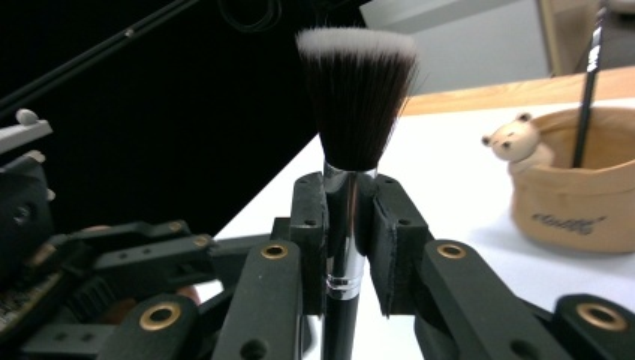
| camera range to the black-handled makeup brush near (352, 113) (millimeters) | 76 |
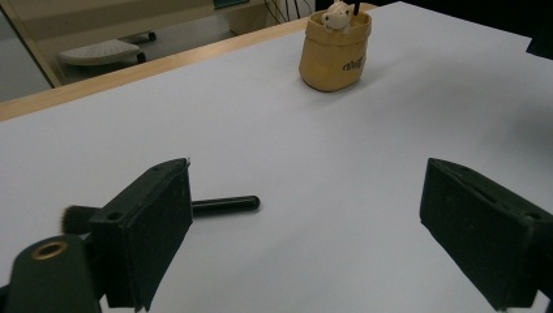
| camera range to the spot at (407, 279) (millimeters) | 187 |
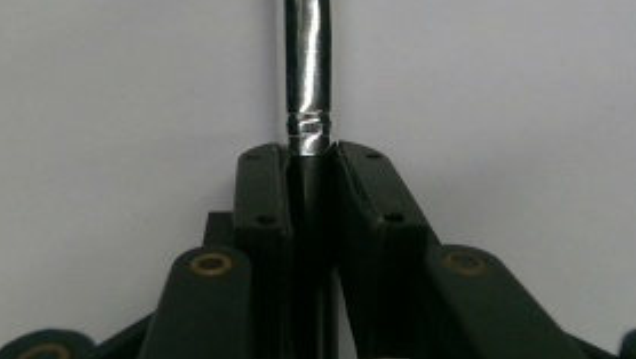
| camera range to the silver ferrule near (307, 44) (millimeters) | 91 |
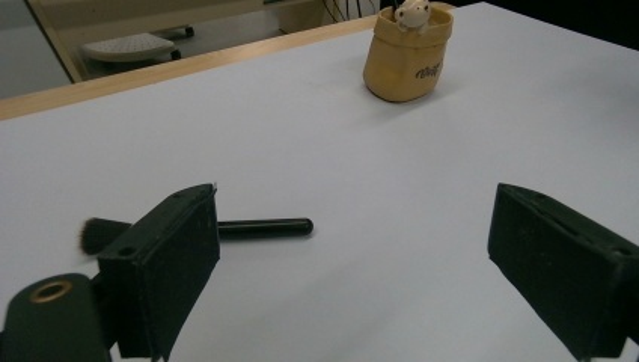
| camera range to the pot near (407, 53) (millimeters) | 312 |
